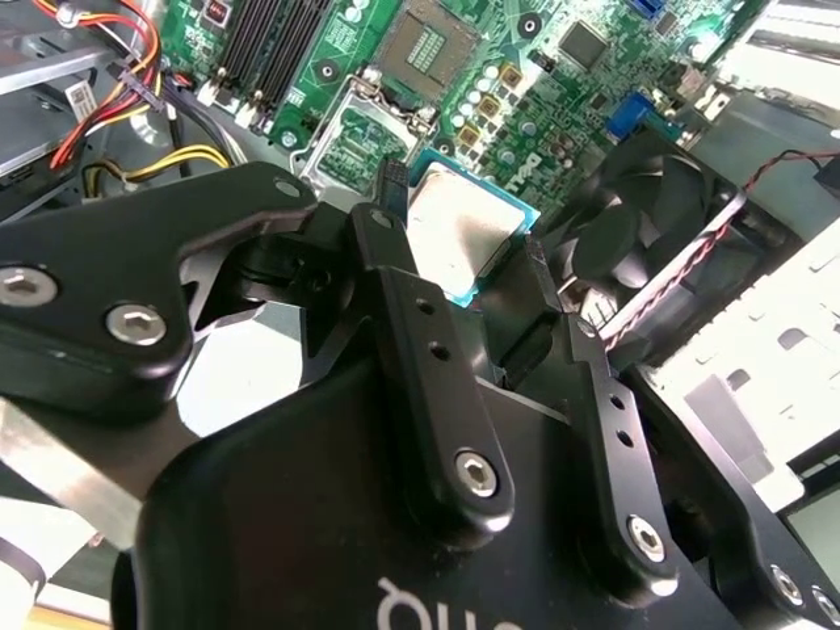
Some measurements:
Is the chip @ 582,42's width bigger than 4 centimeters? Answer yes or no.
no
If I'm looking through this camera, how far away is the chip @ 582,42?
26.3 centimeters
